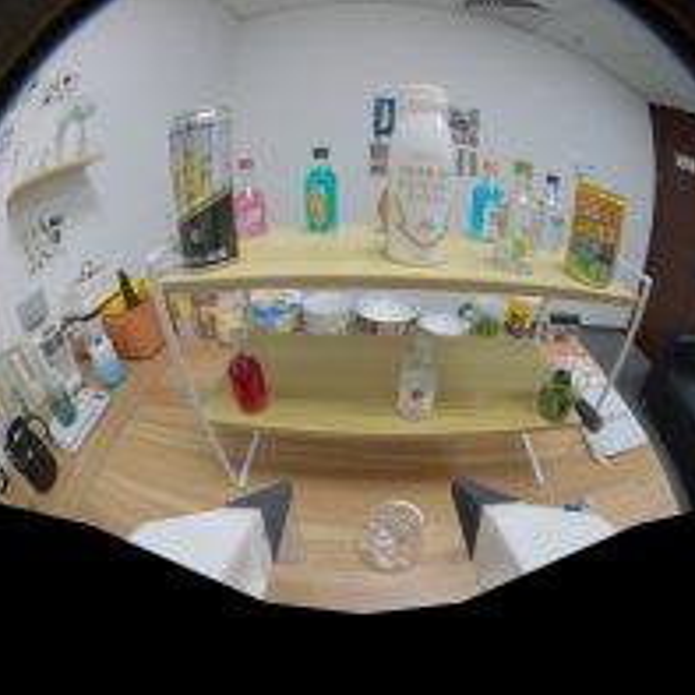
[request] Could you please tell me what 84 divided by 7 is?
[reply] 84 divided by 7 is 12.
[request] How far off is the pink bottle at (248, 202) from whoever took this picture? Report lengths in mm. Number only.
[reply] 315
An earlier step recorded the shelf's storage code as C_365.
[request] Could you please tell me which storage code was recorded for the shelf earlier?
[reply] C_365
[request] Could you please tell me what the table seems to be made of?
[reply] Light brown wood
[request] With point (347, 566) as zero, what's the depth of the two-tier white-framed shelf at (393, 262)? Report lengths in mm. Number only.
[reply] -75
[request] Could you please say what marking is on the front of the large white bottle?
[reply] Lines of printed lettering
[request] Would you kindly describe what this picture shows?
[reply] A gripper faces a two-tier shelf holding colourful bottles and cans on a wooden table, with bowls and other containers behind it.
